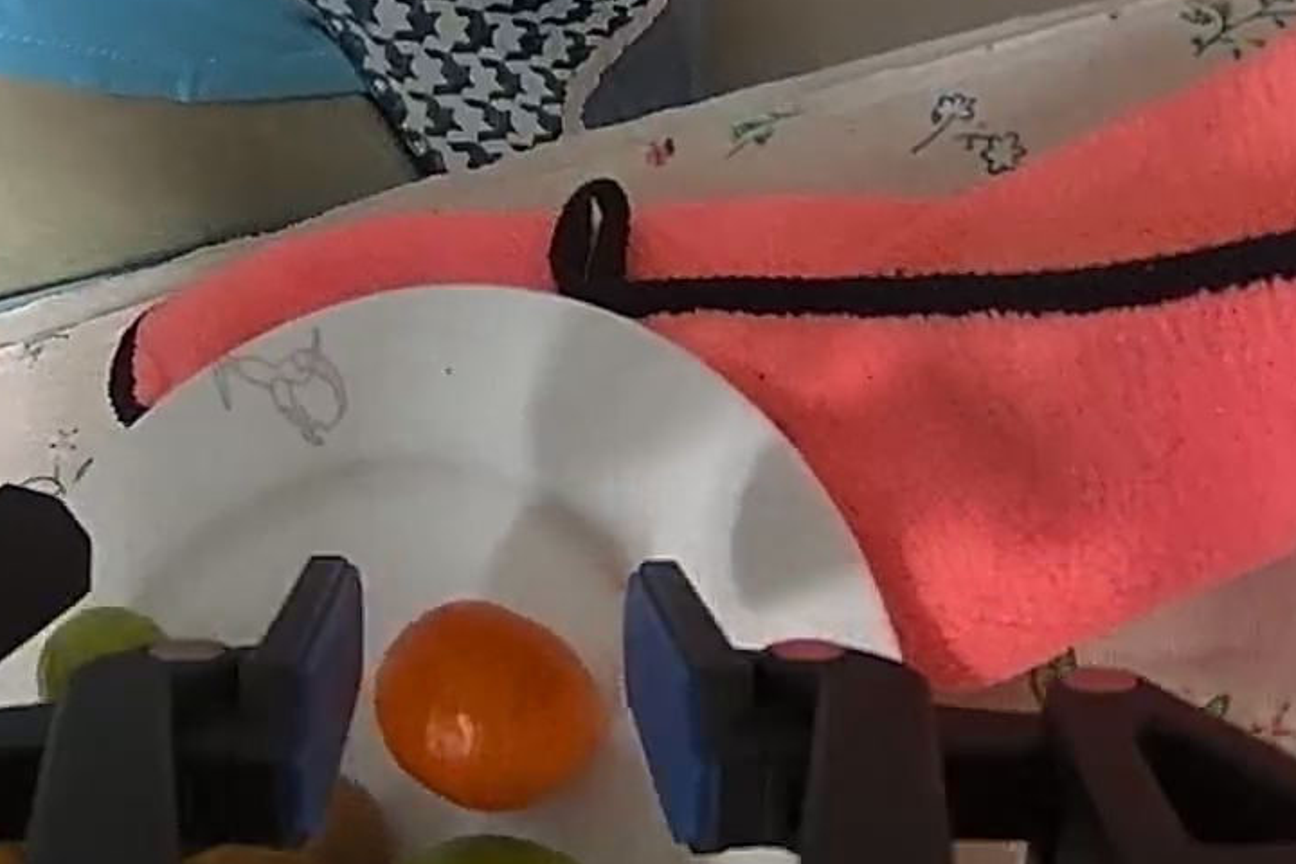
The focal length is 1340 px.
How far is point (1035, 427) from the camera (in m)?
0.16
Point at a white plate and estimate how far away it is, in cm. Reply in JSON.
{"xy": [494, 443], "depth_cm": 22.8}
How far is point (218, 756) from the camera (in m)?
0.09
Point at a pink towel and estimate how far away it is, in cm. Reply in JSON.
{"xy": [1093, 386], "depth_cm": 15.9}
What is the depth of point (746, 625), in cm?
18.4
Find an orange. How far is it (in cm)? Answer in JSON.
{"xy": [483, 695], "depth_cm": 19.1}
